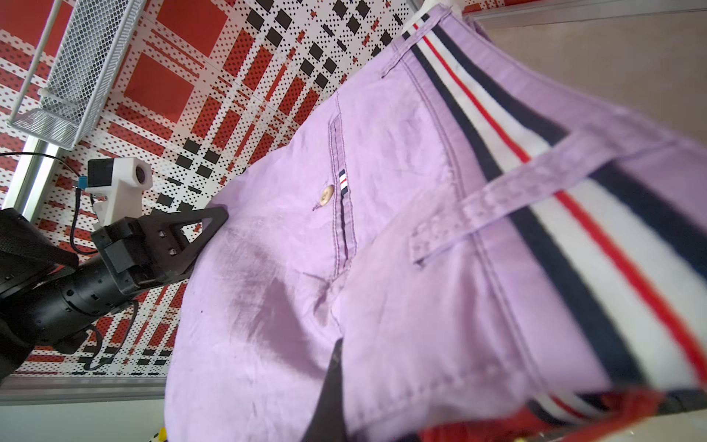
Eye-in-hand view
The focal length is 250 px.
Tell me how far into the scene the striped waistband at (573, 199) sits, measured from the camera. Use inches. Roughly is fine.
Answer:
2
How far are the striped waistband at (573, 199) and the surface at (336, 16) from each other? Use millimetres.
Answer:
534
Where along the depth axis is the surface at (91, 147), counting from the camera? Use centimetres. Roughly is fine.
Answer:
40
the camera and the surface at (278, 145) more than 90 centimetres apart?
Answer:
no
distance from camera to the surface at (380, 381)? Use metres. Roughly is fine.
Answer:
0.07
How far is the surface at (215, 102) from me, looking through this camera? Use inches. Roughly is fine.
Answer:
17
